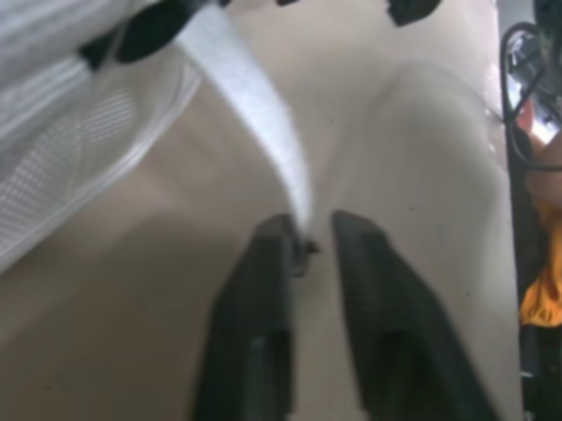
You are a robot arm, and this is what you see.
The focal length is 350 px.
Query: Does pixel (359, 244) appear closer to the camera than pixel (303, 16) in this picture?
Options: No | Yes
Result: Yes
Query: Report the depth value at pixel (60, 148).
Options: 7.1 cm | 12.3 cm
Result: 7.1 cm
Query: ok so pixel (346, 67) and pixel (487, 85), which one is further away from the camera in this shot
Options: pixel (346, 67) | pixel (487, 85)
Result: pixel (487, 85)
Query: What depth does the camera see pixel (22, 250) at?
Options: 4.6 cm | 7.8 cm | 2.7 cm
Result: 7.8 cm
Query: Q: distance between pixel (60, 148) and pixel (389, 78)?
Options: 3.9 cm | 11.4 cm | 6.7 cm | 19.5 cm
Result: 19.5 cm
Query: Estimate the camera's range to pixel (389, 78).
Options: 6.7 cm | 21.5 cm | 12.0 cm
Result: 21.5 cm
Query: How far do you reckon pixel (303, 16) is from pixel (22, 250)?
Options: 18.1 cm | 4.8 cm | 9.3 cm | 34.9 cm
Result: 18.1 cm
